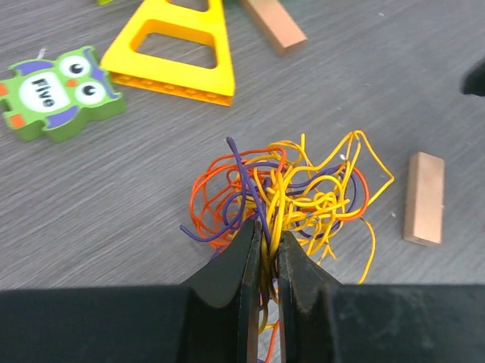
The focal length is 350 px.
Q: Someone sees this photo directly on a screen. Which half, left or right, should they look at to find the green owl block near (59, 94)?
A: Left.
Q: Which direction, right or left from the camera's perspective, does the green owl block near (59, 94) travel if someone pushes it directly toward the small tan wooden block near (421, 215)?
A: Right.
